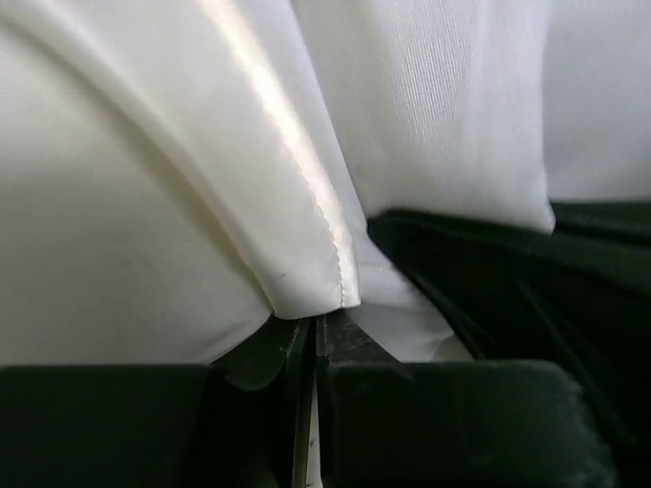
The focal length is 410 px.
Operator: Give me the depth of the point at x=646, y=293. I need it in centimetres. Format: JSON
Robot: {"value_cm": 7.8}
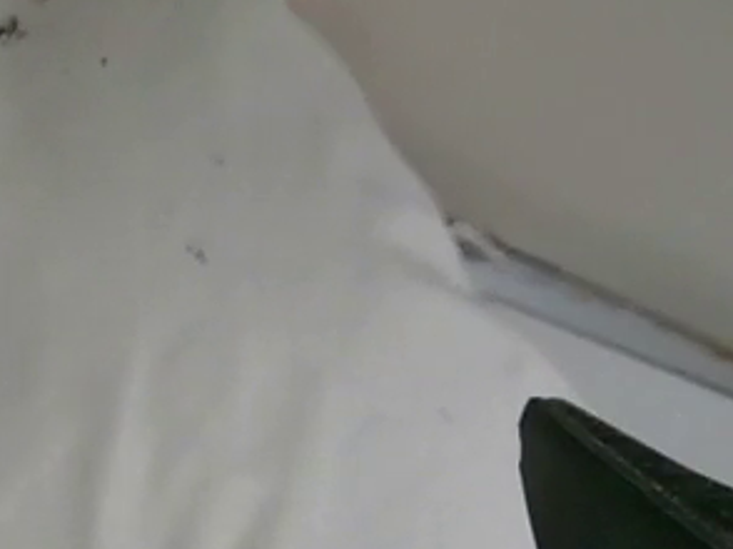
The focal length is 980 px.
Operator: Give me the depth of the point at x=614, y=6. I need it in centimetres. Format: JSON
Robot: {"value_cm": 41.6}
